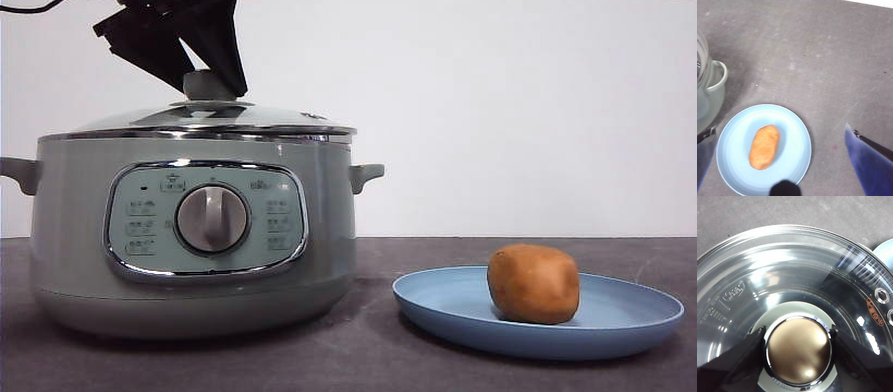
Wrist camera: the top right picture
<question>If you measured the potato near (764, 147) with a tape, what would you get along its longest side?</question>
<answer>8.9 cm</answer>
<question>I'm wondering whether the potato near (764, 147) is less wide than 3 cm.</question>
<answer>no</answer>
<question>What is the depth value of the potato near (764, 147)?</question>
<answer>35.6 cm</answer>
